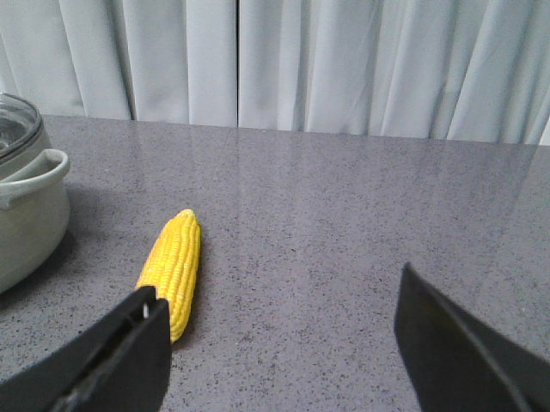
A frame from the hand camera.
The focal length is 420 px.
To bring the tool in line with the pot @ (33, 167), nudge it left.
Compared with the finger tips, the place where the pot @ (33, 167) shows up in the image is higher.
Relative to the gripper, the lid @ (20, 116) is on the left.
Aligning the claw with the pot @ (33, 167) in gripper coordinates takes 22 centimeters left and 4 centimeters down.
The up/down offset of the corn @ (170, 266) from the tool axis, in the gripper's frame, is 12 centimeters down.
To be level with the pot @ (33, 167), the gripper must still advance 26 centimeters.
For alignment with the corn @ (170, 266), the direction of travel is left.
